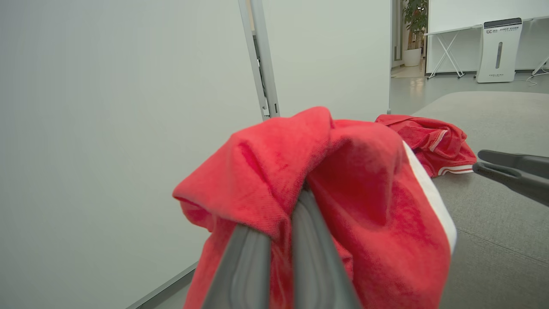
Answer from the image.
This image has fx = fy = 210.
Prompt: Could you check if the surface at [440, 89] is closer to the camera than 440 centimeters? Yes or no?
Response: Yes

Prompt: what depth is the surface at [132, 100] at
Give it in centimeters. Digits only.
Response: 49.8

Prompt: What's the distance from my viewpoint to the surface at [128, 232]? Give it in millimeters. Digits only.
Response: 539

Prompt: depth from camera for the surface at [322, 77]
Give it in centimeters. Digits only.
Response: 91.1

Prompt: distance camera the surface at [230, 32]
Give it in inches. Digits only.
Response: 24.6

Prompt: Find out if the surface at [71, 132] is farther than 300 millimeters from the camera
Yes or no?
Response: Yes

